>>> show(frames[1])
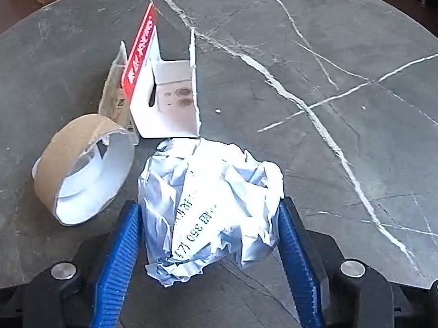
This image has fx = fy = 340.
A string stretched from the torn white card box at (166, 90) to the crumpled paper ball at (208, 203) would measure 12 centimeters.
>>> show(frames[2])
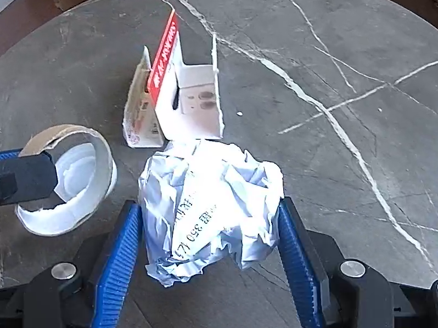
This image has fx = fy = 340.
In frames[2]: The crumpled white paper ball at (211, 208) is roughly 5 centimeters across.
